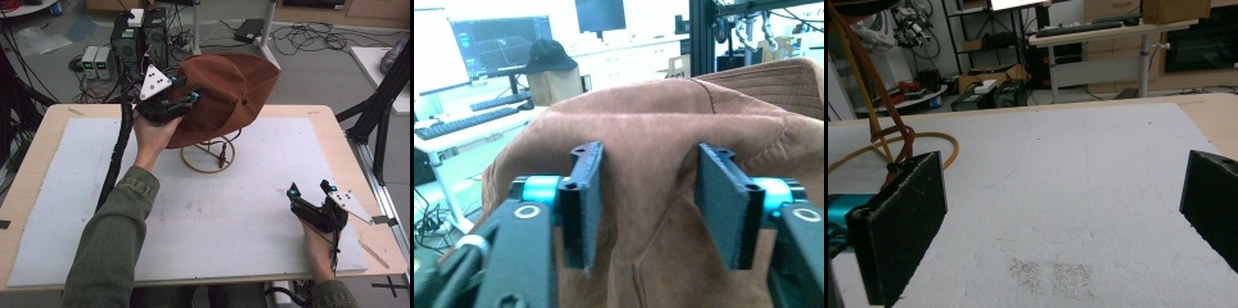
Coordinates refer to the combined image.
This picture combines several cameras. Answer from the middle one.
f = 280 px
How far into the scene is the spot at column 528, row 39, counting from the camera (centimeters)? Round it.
166 cm or so.

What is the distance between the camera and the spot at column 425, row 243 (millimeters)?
The depth is 1556 mm.

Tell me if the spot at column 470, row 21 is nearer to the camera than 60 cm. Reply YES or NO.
NO

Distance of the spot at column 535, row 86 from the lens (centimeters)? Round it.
Around 143 cm.

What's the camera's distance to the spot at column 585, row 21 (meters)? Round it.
I'd say 2.92 m.

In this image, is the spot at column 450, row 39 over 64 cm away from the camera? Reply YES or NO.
YES

